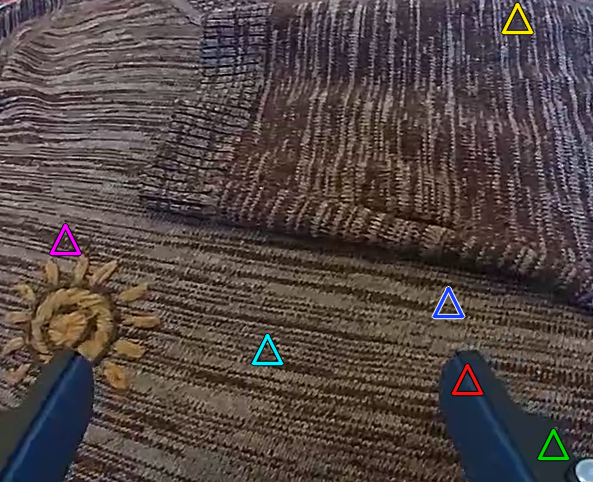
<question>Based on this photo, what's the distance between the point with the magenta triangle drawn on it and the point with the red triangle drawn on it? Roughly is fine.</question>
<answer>143 millimetres.</answer>
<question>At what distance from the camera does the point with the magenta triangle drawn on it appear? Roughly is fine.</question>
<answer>183 millimetres.</answer>
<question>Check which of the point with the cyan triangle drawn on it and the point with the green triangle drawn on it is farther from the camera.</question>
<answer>The point with the cyan triangle drawn on it.</answer>
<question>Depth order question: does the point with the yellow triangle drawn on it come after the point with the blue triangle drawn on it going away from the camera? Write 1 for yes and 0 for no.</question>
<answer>1</answer>
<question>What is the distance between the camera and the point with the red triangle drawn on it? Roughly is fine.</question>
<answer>98 millimetres.</answer>
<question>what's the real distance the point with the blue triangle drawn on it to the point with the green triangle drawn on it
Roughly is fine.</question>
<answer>70 millimetres.</answer>
